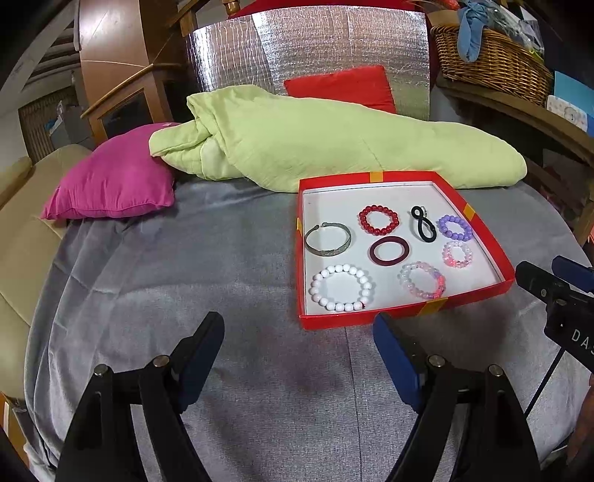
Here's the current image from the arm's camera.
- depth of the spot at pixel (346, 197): 373 mm
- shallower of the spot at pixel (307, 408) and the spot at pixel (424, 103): the spot at pixel (307, 408)
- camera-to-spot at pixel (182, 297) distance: 274 mm
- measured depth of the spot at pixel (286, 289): 267 mm
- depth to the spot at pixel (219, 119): 359 mm
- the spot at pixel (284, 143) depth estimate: 362 mm
